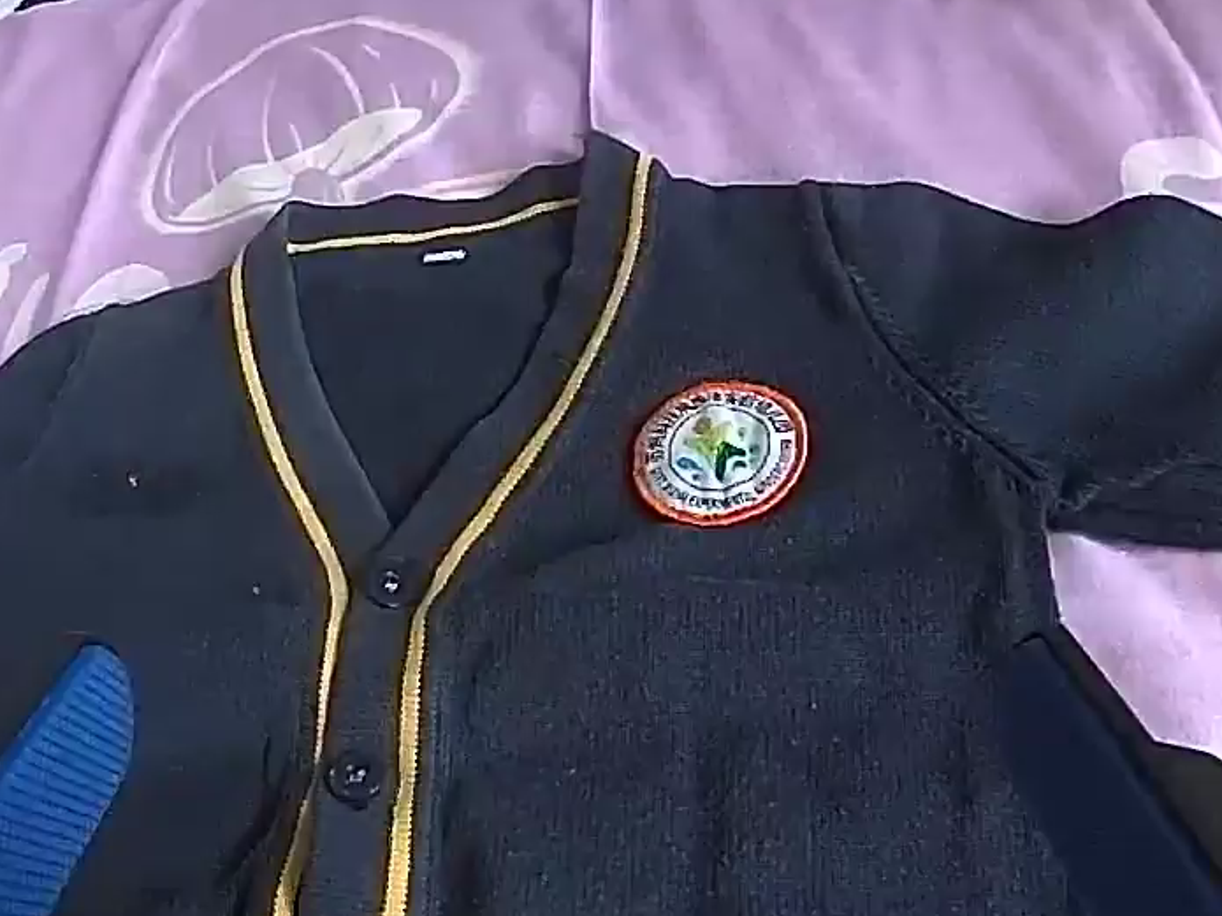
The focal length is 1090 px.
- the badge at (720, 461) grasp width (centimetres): 5
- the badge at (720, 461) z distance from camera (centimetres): 30
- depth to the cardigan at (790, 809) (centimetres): 23
